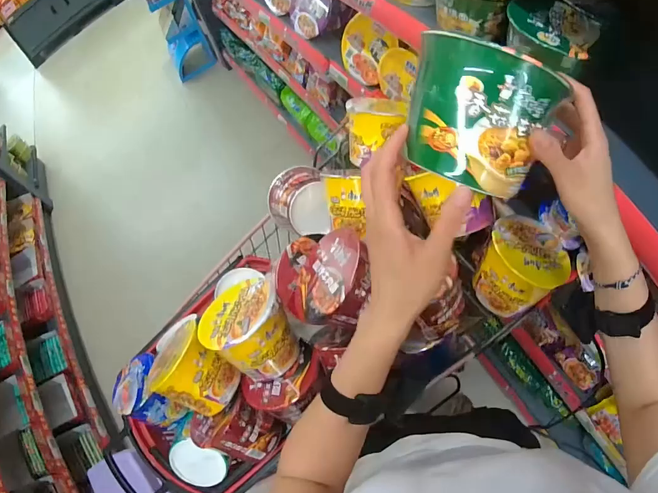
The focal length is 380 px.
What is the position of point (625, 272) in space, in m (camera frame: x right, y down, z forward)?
(0.250, 0.024, 0.253)

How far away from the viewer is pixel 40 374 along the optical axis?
113.4 centimetres

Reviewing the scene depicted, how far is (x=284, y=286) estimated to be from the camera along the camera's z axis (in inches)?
21.34

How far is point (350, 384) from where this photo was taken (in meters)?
0.32

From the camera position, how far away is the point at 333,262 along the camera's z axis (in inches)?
19.40

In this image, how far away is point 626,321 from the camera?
0.26 metres

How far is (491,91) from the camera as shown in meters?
0.23

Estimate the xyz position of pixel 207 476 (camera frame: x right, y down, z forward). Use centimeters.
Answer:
(-21.6, 39.9, 55.6)

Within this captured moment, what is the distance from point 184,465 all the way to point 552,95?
71.7cm

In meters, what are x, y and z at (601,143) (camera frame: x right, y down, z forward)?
(0.219, -0.083, 0.245)

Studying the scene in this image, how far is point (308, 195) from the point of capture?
69.0 centimetres

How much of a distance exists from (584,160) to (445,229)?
0.13 meters

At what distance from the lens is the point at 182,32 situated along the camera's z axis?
1.62m

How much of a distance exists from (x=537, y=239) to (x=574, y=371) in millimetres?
497

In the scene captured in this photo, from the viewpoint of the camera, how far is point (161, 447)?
61.4 cm
